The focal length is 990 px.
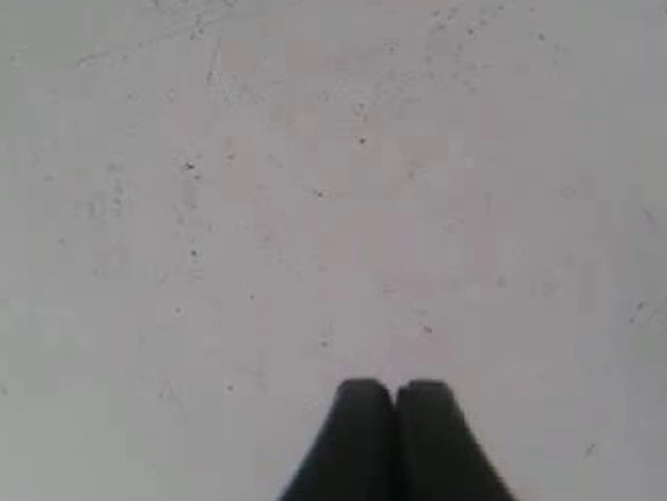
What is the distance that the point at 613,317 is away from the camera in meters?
0.31

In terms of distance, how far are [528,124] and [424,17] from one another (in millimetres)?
47

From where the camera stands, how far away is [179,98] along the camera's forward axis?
12.08 inches

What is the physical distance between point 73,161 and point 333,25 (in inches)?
3.53

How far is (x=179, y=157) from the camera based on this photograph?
0.31 m

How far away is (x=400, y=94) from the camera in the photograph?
31.0 centimetres

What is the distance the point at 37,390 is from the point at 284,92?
114mm

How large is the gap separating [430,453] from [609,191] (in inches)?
9.00

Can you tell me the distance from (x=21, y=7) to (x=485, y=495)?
0.856 feet

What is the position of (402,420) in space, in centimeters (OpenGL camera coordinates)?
(0.7, -1.8, -10.5)

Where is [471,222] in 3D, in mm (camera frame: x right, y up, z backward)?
(43, 9, -307)

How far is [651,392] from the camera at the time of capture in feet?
1.00

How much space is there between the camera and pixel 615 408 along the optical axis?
0.30 metres

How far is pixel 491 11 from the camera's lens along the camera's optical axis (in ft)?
1.03

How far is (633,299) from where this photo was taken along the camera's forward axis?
307mm

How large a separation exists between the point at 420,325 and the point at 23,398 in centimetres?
11.8

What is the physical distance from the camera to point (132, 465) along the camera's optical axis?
29.8cm

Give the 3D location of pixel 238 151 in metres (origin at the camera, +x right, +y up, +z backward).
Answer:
(-0.029, 0.031, -0.306)
